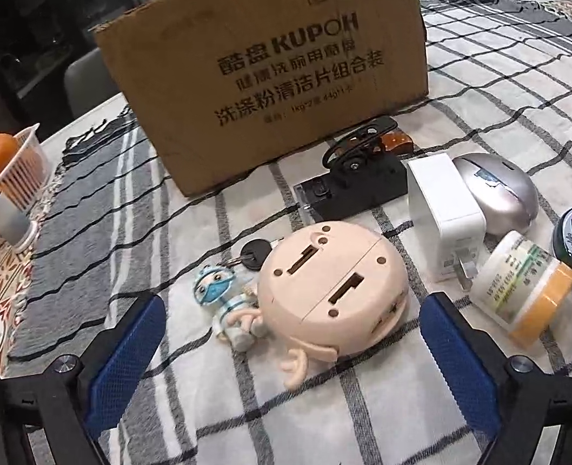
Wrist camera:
Check: the spot at <433, 331> nearer than 0.07 metres to camera? no
Check: the spot at <186, 35> nearer than 0.08 metres to camera? no
Check: the spot at <195, 259> nearer than 0.16 metres to camera? no
Check: the spot at <512, 171> nearer than 0.3 metres to camera? yes
Check: the spot at <147, 237> nearer than 0.33 metres to camera? yes
